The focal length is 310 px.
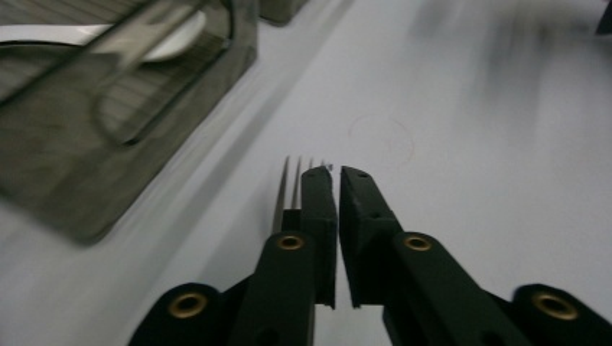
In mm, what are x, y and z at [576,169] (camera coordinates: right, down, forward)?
(170, -2, 195)

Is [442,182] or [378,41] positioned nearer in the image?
[442,182]

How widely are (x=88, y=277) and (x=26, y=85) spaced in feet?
0.276

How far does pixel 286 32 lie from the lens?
0.736ft

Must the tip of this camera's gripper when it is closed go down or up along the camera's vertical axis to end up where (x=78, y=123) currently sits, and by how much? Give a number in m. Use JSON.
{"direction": "up", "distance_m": 0.023}

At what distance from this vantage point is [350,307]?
0.447ft

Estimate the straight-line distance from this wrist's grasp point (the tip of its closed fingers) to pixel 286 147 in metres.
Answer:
0.068

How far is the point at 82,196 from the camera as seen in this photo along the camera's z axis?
11.6 centimetres

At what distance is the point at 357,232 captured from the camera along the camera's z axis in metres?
0.075

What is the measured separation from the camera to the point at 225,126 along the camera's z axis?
17.7cm

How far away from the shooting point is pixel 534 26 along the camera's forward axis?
0.273 m

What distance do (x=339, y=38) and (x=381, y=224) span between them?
192 millimetres

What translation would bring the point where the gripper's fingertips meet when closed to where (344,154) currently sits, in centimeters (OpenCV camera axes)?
(1.2, -1.8, 6.4)

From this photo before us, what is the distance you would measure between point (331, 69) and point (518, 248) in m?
0.152

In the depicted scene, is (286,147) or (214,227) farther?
(286,147)

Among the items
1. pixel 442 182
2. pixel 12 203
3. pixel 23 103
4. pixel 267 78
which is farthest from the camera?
pixel 267 78

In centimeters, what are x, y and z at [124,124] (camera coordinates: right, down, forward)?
(-9.8, -2.6, 16.8)

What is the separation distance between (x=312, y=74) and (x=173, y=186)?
11.3 centimetres

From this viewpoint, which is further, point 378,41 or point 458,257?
point 378,41

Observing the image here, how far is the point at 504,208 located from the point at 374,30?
15.6 centimetres

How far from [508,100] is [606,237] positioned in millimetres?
102

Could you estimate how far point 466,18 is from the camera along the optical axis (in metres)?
0.265

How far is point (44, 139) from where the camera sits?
0.090m

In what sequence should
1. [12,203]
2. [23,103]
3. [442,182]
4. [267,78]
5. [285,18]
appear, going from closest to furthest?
[23,103] < [12,203] < [442,182] < [267,78] < [285,18]

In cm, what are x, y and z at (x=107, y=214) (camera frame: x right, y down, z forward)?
(-8.4, 1.7, 13.2)

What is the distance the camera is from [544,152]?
19.9 centimetres

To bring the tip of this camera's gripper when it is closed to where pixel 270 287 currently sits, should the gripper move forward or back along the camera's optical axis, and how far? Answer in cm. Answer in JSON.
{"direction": "back", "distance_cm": 5.8}
